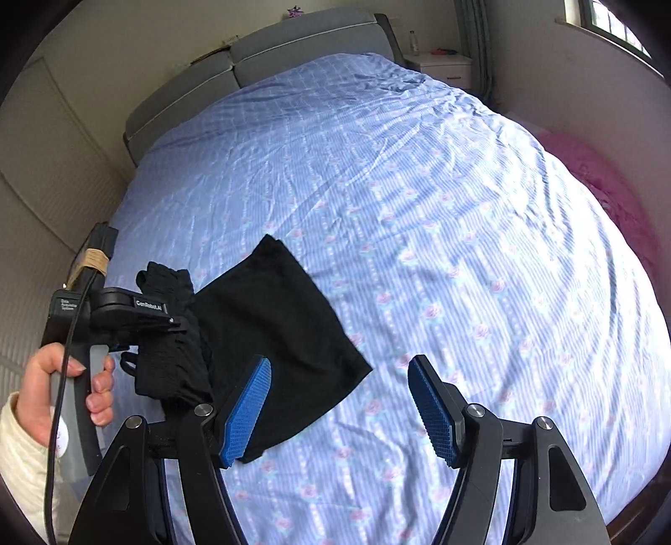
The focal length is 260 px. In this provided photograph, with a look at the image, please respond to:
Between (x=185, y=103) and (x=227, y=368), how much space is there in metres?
1.53

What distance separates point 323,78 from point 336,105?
308 millimetres

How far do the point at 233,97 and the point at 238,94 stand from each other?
0.03 meters

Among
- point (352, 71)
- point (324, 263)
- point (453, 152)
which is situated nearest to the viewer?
point (324, 263)

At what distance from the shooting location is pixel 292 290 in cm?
33.9

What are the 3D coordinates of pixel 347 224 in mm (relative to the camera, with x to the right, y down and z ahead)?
(14, -99, 394)

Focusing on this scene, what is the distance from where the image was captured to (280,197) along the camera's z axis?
1.549 ft

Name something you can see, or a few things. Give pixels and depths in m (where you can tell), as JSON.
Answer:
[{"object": "ruffled waistband", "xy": [172, 365]}, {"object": "grey headboard", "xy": [269, 63]}, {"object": "white nightstand", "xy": [445, 67]}, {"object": "pink cloth", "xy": [604, 185]}, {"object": "bed", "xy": [420, 210], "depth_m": 0.372}]

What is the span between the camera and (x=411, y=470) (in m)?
0.22

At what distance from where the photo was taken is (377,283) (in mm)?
333

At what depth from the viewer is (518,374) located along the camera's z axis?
0.745ft

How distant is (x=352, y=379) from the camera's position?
0.28 metres

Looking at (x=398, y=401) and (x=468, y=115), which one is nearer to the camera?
(x=398, y=401)

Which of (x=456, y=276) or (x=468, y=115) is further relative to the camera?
(x=468, y=115)

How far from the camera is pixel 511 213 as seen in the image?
32.7cm

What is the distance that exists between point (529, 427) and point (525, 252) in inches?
12.47

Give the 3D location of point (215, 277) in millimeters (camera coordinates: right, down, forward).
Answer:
(-215, -17, 414)

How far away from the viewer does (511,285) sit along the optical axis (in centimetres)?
27.9
